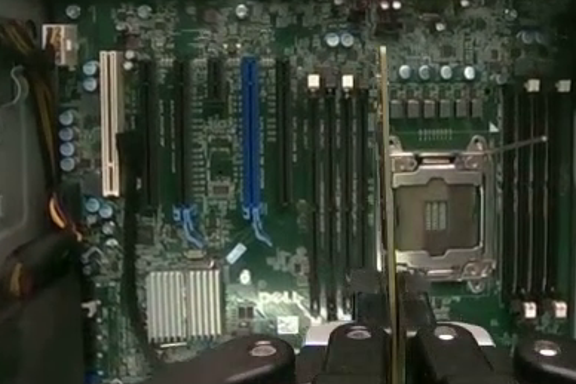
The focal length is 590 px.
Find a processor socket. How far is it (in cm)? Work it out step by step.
Pixel: (443, 189)
Opposite edges: (440, 152), (444, 280)
Apparent span = sqrt((444 - 440)^2 + (280 - 152)^2) = 128 px
True span ≈ 8.3 cm
Depth = focal length * true span / apparent span = 590 * 8.3 / 128 = 38.3 cm
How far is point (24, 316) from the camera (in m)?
0.275
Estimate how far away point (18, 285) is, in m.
0.288
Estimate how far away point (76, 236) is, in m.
0.309
